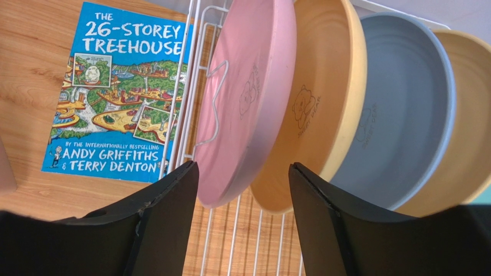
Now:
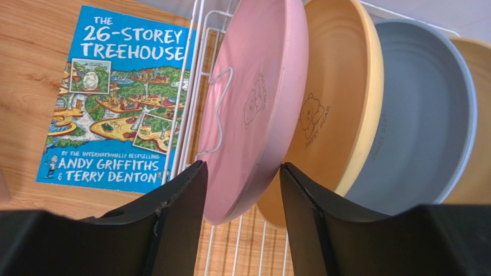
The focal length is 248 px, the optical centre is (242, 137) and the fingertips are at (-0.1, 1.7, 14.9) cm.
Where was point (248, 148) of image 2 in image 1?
[243, 137]
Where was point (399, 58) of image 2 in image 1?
[389, 50]
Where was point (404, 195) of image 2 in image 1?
[391, 180]
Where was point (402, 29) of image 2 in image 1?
[392, 22]
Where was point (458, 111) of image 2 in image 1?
[440, 98]
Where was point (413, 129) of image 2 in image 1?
[400, 118]
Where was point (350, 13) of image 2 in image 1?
[339, 6]
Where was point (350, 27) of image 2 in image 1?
[340, 20]
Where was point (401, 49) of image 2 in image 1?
[391, 42]
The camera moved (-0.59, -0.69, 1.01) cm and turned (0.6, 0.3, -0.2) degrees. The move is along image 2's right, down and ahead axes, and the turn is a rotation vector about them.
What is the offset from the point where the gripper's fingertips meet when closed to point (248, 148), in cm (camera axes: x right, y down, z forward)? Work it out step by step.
Same point in image 1: (243, 137)
Lens distortion: small
Corrected for the turn = (243, 137) rotated by (-0.6, -0.3, 0.2) degrees = (242, 140)
Parallax in y = 140 - 148 = -8 px, too small to triangulate
Depth by eye ≈ 13.9 cm
Right of the camera = (x - centre x) × depth / focal length = (248 - 242) × 13.9 / 248 = 0.3 cm
Down from the camera = (y - centre y) × depth / focal length = (148 - 137) × 13.9 / 248 = 0.6 cm
Offset = (right, down, depth) - fingertips = (0.3, 0.6, 13.9) - (-0.1, 1.7, 14.9) = (0.4, -1.1, -1.0) cm
Between the fingers? maybe
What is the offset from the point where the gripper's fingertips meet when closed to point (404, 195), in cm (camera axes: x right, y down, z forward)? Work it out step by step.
Same point in image 1: (391, 180)
Lens distortion: small
Corrected for the turn = (391, 180) rotated by (-0.6, -0.3, 0.2) degrees = (389, 183)
Parallax in x = 389 - 404 = -15 px
Pixels from centre = 389 - 242 = 147 px
Depth = (focal length × move right - pixels from centre × move ahead) / parallax = (248 × (-0.59) - 147 × 1.01) / (-15) = (-146.32 - 148.47) / (-15) = -294.79 / (-15) = 19.7 cm
Right of the camera ≈ 13.1 cm
Down from the camera ≈ 4.6 cm
Offset = (right, down, depth) - fingertips = (13.1, 4.6, 19.7) - (-0.1, 1.7, 14.9) = (13.2, 2.9, 4.8) cm
Between the fingers? no
